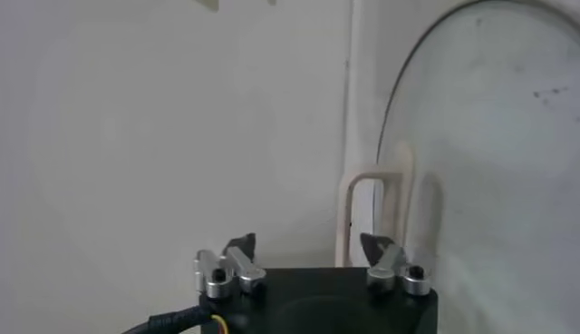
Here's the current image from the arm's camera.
Estimate how far the spot at (265, 61) lies from the spot at (316, 226) in the physical scene. Answer in cm.
35.7 centimetres.
What's the depth to the spot at (530, 45)? Answer in cm.
13.5 centimetres.
Which one is more in the foreground, the spot at (530, 94) or the spot at (265, 61)?
The spot at (530, 94).
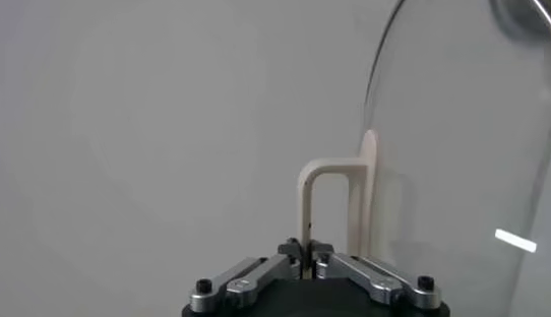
Estimate how far the spot at (201, 125) lies from the spot at (72, 259) in the physical scene. Answer in cm.
36.6 centimetres.
What's the depth to the spot at (201, 125)? Answer in cm.
56.4 centimetres.
Which one is more in the foreground, the spot at (72, 259) or the spot at (146, 37)?
The spot at (146, 37).
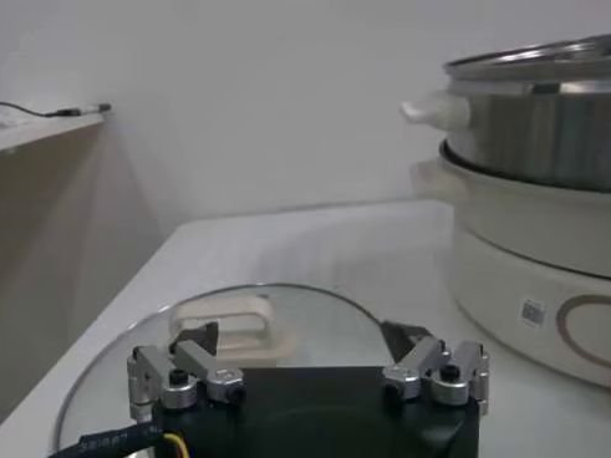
Estimate how far the spot at (111, 65) lies from the spot at (66, 422) in the physical scene. Answer in cm.
56.0 centimetres.
What's the depth to the spot at (61, 283)? Answer in cm.
79.6 centimetres.
Which one is more in the foreground, the spot at (111, 65) or the spot at (535, 110)?
The spot at (535, 110).
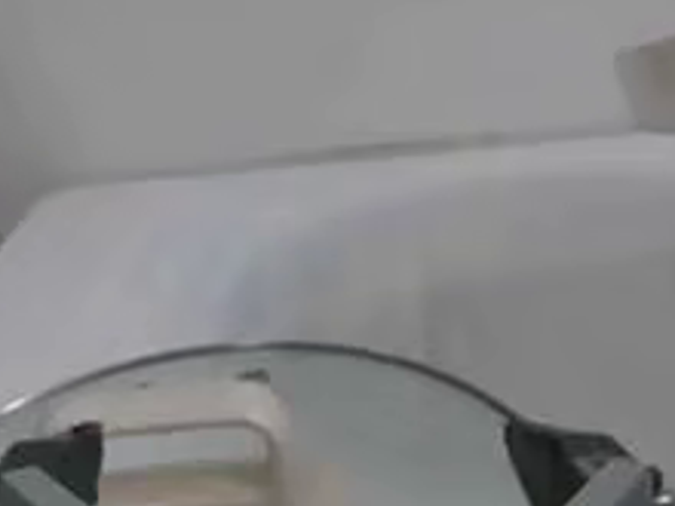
Estimate how far the spot at (121, 1) lies from the spot at (323, 437) in the physical scene. Answer in cm.
39.1 centimetres.
What's the depth to the spot at (636, 203)? Answer in cm.
58.8 centimetres.
Which one is more in the foreground, the spot at (342, 375) or the spot at (627, 13)?
The spot at (342, 375).
